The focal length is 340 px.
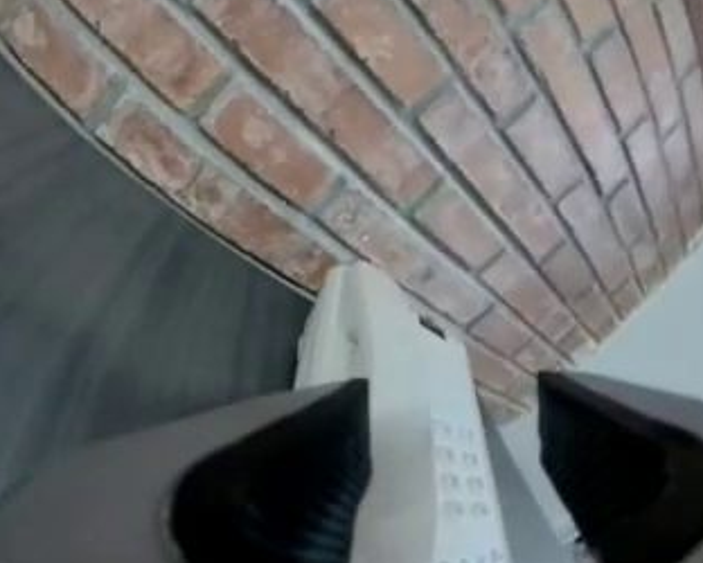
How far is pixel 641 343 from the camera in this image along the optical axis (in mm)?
473

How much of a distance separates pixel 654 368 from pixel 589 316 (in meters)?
0.164

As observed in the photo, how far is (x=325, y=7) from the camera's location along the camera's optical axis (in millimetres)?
202

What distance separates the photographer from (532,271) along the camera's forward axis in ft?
1.271

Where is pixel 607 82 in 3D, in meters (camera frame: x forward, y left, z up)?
(0.246, -0.261, 0.204)

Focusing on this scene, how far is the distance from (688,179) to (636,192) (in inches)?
5.16

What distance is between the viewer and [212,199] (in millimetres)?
282

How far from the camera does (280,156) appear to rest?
0.268m

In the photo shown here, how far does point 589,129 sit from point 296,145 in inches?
11.93

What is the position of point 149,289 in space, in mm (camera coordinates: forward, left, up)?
(211, 127, -8)

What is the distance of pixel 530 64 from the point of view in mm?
235

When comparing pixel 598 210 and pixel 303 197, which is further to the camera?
pixel 598 210

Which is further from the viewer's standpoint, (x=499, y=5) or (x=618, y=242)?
(x=618, y=242)

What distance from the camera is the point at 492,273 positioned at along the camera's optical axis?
377mm

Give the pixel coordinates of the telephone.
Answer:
(426, 478)

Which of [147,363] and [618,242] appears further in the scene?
[618,242]

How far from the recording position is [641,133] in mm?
286

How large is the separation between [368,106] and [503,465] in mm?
421
